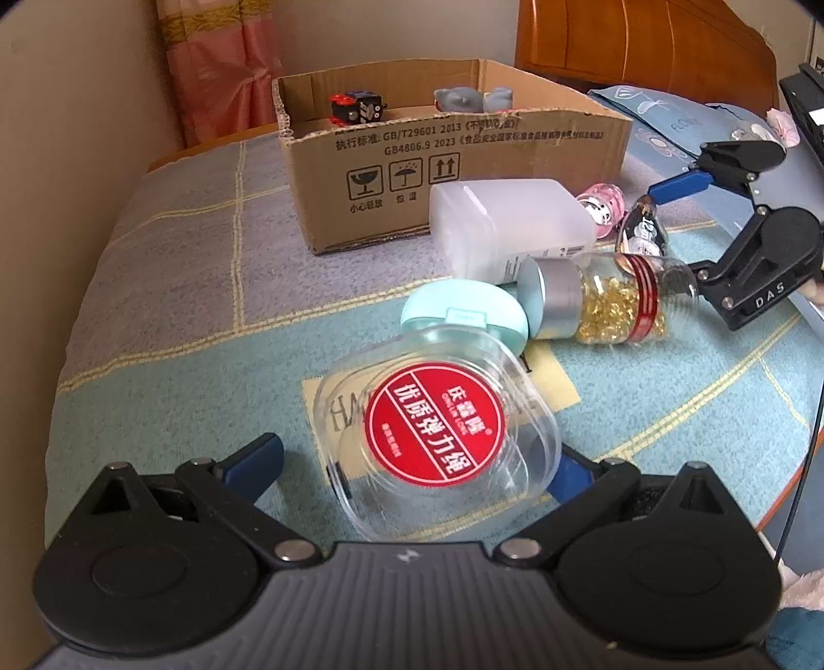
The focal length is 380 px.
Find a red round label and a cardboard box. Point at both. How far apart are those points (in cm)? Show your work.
Red round label: pixel (436, 424), depth ≈ 11.8 cm
Cardboard box: pixel (361, 182), depth ≈ 19.7 cm
Difference across the image ≈ 11.9 cm
Depth difference = 19.7 - 11.8 = 7.9 cm
Distance = √(difference across the image² + depth difference²) = √(11.9² + 7.9²) = 14.3 cm
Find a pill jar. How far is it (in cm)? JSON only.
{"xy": [593, 299], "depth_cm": 16.1}
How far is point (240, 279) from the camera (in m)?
0.217
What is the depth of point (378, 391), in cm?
12.4
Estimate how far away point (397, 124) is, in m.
0.177
